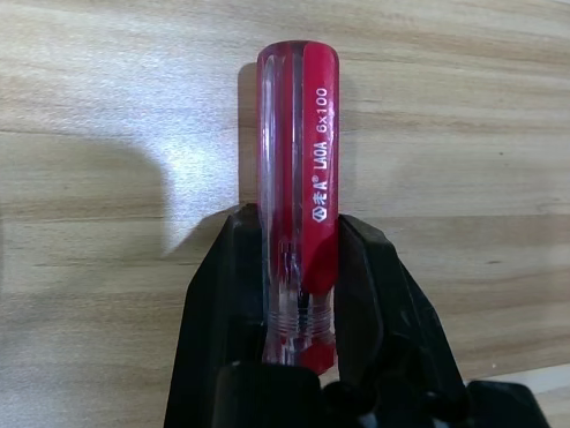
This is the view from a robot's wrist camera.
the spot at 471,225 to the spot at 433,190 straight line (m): 0.017
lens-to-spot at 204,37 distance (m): 0.115
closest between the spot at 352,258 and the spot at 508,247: spot at 352,258
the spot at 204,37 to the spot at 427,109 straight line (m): 0.067
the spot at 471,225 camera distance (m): 0.138
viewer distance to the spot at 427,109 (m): 0.134
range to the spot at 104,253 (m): 0.108
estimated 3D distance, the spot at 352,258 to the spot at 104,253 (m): 0.059
